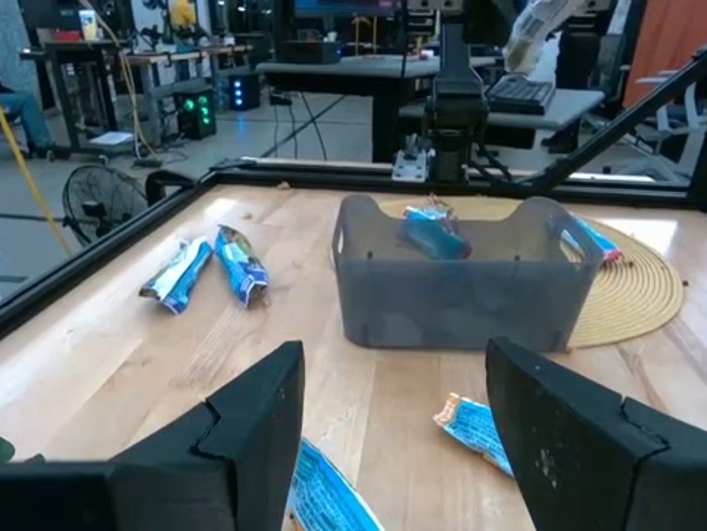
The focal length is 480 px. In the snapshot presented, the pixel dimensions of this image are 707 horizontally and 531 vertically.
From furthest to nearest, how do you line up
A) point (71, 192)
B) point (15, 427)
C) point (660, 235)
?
point (71, 192) → point (660, 235) → point (15, 427)

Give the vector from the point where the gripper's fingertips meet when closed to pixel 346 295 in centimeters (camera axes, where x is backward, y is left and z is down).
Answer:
(-25.8, 1.4, 0.3)

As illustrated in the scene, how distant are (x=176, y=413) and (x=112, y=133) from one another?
4240 mm

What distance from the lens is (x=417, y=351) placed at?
0.38m

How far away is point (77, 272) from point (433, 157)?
505mm

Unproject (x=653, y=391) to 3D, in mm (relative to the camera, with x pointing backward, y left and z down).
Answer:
(-340, -214, 90)

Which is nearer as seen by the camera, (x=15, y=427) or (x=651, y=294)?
(x=15, y=427)

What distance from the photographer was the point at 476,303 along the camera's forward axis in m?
0.35

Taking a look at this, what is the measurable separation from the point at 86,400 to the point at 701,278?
0.58 meters

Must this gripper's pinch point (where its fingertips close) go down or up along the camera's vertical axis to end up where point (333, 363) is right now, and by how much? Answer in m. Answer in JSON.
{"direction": "down", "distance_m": 0.055}

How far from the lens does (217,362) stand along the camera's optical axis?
36.5 centimetres

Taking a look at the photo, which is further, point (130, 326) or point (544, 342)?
point (130, 326)

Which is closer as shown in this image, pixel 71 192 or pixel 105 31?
pixel 71 192

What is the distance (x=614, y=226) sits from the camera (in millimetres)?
621

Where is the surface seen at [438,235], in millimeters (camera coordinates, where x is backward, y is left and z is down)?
(-459, -81, -29)

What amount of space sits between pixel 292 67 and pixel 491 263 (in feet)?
3.48

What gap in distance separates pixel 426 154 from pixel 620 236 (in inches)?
12.13

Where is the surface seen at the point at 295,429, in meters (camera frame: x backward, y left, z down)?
(-0.093, 0.011, 0.032)

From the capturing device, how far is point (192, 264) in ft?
1.56

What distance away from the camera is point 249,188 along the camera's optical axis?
0.76 metres

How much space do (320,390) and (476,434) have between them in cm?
11.2

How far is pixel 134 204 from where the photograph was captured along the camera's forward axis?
183.0 centimetres

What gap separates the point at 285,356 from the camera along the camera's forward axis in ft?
0.31

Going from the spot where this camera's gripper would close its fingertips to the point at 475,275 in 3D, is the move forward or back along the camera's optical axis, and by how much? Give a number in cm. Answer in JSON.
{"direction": "forward", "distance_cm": 23.1}

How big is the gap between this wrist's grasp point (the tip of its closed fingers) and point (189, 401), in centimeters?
26.0

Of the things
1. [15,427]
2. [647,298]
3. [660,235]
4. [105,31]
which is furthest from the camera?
[105,31]

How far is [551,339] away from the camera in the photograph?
0.36 metres
